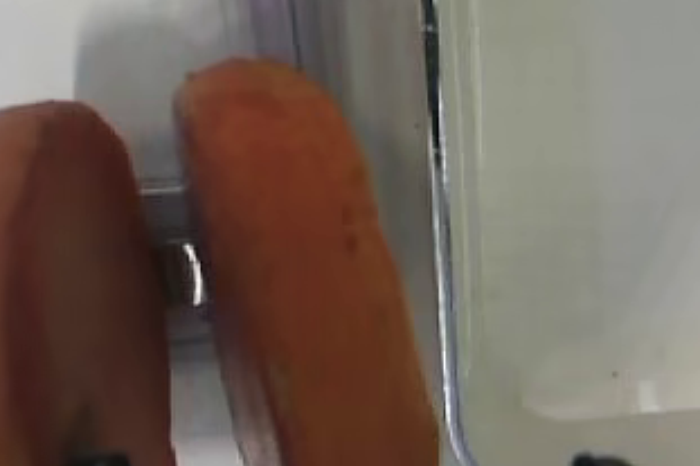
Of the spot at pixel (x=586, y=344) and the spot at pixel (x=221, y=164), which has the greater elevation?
spot at pixel (x=221, y=164)
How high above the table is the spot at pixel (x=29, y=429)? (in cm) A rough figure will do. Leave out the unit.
9
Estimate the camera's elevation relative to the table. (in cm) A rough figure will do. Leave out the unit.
20
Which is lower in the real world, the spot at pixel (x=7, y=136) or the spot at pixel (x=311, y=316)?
spot at pixel (x=7, y=136)
